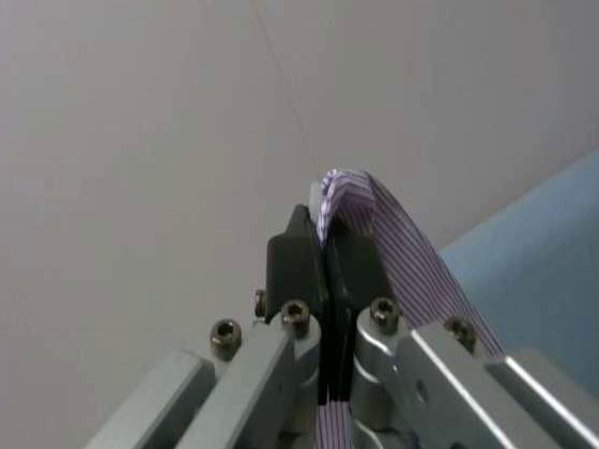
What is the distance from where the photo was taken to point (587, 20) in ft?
1.933

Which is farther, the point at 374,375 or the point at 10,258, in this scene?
the point at 10,258

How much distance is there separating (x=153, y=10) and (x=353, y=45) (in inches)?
12.51

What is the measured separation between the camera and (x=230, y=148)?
1.815 ft

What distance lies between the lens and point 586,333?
1.696 ft

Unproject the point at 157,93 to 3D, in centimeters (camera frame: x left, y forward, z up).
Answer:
(22.5, 53.7, 15.5)

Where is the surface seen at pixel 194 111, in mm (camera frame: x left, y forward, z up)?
(168, 544, 134)

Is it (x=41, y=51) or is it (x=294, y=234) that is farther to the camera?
(x=41, y=51)

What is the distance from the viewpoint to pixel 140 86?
1.752 feet

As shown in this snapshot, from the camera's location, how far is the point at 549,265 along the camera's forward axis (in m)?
0.521

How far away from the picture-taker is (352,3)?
1.827 ft

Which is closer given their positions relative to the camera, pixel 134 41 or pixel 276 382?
pixel 276 382

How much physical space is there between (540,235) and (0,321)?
85.4cm

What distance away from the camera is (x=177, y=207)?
549mm

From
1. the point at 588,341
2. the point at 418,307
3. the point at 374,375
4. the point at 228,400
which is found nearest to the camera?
the point at 228,400

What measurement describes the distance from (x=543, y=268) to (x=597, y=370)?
0.432 feet

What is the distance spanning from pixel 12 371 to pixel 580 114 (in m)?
0.995

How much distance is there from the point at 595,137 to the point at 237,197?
599 millimetres

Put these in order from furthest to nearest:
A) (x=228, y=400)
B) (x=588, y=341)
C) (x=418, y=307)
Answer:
(x=588, y=341) → (x=418, y=307) → (x=228, y=400)

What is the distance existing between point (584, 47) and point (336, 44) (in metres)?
0.408

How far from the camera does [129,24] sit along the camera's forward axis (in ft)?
1.733

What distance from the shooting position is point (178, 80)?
0.538m

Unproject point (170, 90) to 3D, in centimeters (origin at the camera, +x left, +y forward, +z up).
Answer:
(20.4, 53.8, 15.9)
